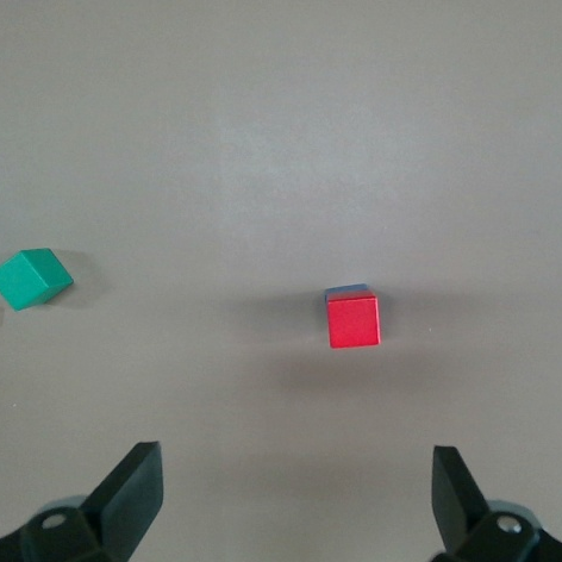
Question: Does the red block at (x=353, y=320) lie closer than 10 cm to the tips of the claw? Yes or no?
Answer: no

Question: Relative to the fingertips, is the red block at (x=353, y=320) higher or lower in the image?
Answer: higher

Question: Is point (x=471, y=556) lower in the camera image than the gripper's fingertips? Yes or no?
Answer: yes

